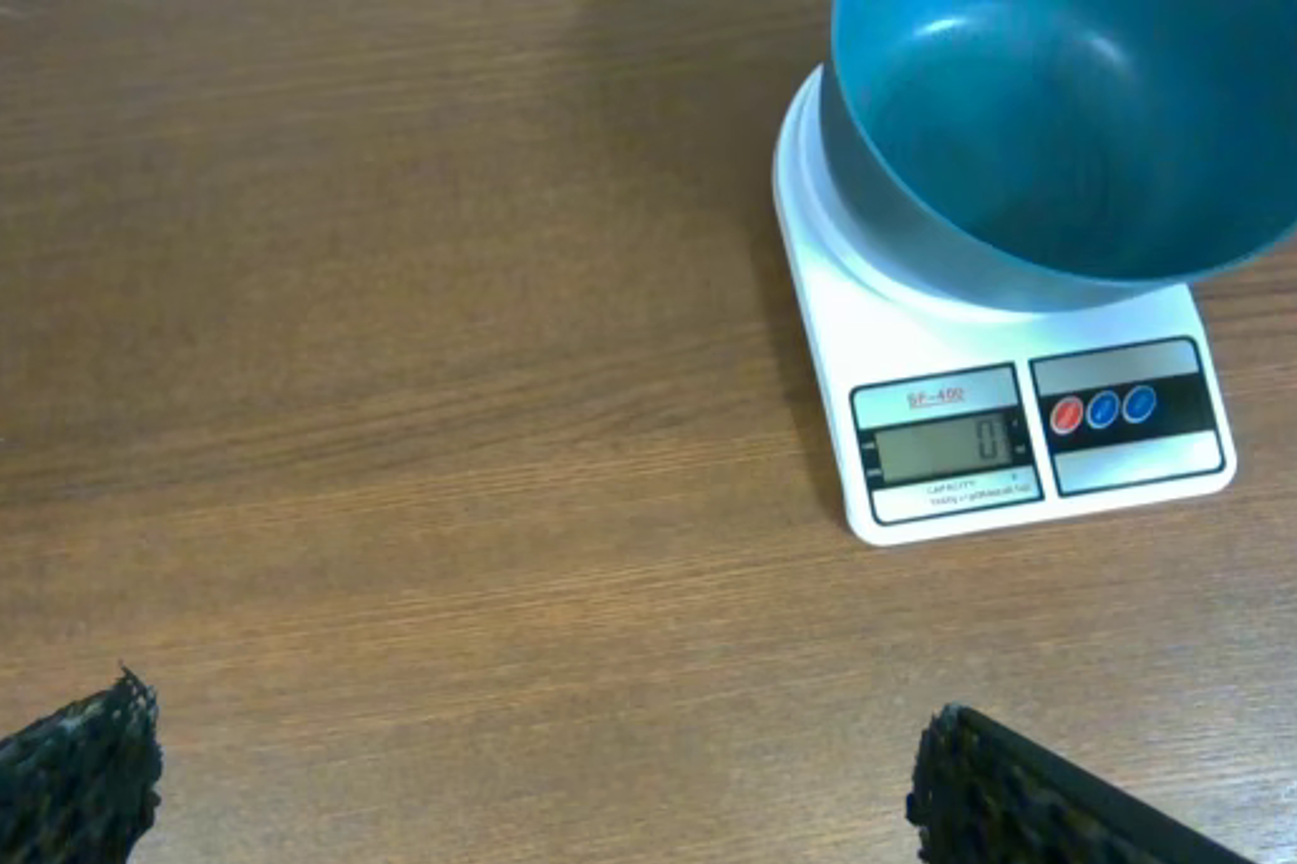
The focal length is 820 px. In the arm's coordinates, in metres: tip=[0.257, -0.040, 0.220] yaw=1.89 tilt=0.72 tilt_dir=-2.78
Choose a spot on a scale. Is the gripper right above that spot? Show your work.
Scale: at (1016, 416)
Going straight down, the gripper lands at: (566, 695)
Error right in the image ≈ 0.176 m
Error up in the image ≈ 0.106 m
Image right, in the arm's axes = (cos(yaw), sin(yaw)) = (cos(1.89), sin(1.89)) = (-0.314, 0.949)
Image up, in the arm's axes = (-sin(yaw), cos(yaw)) = (-0.949, -0.314)
Move = error right × image right + error up × image up = 0.176 × (-0.314, 0.949) + 0.106 × (-0.949, -0.314) = (-0.156, 0.134) m
New position = tip + move = (0.257, -0.040) + (-0.156, 0.134) = (0.101, 0.094) m
Length of the move = √((-0.156)² + 0.134²) = 0.206 m
Lined up (within 0.02 m)? 0.206 ≥ 0.02, so no
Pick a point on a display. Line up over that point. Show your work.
Display: at (960, 444)
Going straight down, the gripper lands at: (566, 695)
Error right in the image ≈ 0.154 m
Error up in the image ≈ 0.096 m
Image right, in the arm's axes = (cos(yaw), sin(yaw)) = (cos(1.89), sin(1.89)) = (-0.314, 0.949)
Image up, in the arm's axes = (-sin(yaw), cos(yaw)) = (-0.949, -0.314)
Move = error right × image right + error up × image up = 0.154 × (-0.314, 0.949) + 0.096 × (-0.949, -0.314) = (-0.139, 0.116) m
New position = tip + move = (0.257, -0.040) + (-0.139, 0.116) = (0.118, 0.076) m
Length of the move = √((-0.139)² + 0.116²) = 0.181 m
Already lined up (within 0.02 m)? 0.181 ≥ 0.02, so no
